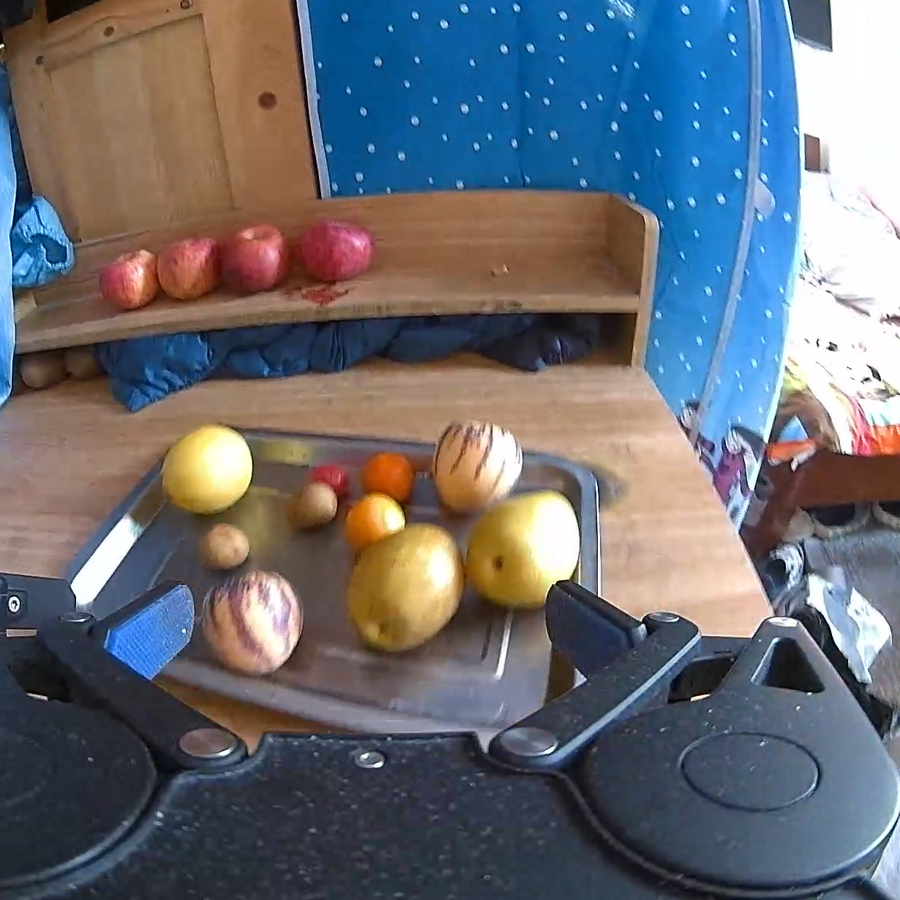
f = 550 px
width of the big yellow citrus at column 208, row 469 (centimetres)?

about 6.3 centimetres

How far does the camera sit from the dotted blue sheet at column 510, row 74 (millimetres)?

about 399 millimetres

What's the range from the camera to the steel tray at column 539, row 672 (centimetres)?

about 23.6 centimetres

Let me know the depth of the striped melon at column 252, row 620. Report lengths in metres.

about 0.227 metres

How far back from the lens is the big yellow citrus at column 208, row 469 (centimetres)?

about 32.9 centimetres

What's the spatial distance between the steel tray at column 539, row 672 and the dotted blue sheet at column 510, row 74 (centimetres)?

about 47.9 centimetres

